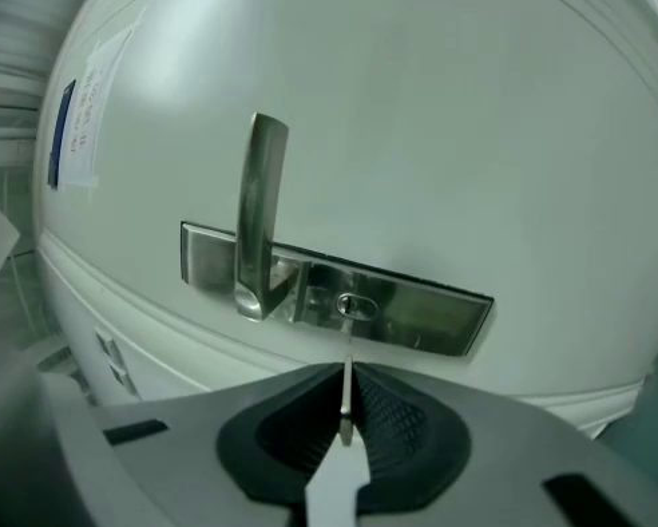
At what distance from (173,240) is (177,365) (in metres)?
0.183

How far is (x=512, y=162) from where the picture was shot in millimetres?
124

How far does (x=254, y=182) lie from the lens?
106mm

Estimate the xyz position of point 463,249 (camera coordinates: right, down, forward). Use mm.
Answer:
(115, -13, 153)

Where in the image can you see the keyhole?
(349, 306)

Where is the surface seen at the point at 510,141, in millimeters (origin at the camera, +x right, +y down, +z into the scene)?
(153, -108, 120)

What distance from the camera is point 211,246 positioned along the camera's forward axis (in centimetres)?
19.0

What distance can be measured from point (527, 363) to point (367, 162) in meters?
0.293

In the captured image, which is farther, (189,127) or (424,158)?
(189,127)

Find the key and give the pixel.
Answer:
(345, 393)

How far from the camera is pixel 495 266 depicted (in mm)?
150

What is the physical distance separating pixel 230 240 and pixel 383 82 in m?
0.193

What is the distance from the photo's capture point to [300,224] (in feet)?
0.571

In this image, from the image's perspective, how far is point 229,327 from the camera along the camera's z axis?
0.733 ft

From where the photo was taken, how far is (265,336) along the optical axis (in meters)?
0.217

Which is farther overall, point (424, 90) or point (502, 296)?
point (502, 296)

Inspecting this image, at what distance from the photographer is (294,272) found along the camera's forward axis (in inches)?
6.87

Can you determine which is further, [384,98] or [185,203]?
[185,203]

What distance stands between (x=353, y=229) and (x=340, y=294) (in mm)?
58
